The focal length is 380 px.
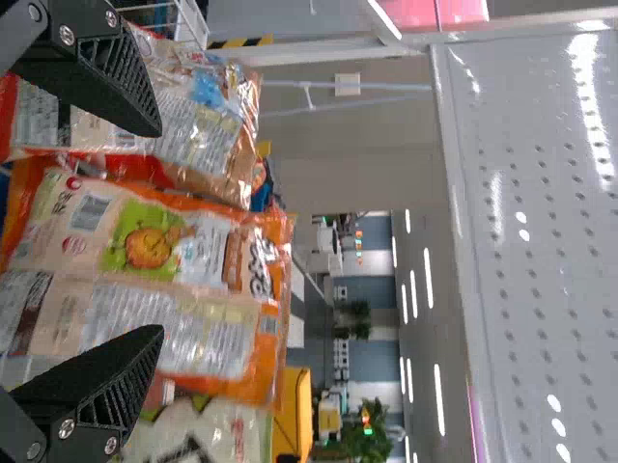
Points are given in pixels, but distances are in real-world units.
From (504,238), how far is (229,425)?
0.868 ft

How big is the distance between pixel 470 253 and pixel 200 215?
0.227 m

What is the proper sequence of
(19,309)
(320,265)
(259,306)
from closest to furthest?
(19,309), (259,306), (320,265)

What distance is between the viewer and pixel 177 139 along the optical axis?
329 millimetres

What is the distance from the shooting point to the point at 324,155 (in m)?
1.703

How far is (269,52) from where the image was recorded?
1.329ft

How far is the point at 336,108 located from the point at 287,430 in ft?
7.993

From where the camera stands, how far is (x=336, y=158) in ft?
5.694

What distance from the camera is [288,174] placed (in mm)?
1841

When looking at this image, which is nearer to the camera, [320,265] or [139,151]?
[139,151]

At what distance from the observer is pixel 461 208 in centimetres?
32.7

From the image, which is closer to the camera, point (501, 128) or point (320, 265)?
point (501, 128)

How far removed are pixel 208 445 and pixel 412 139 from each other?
1.565 meters

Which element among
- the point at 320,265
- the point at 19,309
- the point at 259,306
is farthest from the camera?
the point at 320,265

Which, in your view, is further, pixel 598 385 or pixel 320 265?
pixel 320 265

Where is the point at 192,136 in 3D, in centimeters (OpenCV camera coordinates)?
(-10.7, -8.2, 33.5)

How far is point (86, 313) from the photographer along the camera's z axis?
24.4cm

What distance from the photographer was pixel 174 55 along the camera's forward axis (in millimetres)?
346

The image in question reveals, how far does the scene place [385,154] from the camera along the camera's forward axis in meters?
1.715

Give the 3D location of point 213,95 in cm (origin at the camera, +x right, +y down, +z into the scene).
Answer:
(-9.1, -12.3, 34.6)

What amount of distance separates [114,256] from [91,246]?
0.053 feet

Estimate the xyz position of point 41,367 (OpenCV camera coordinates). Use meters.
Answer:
(-0.168, 0.086, 0.233)

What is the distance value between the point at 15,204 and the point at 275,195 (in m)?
1.377
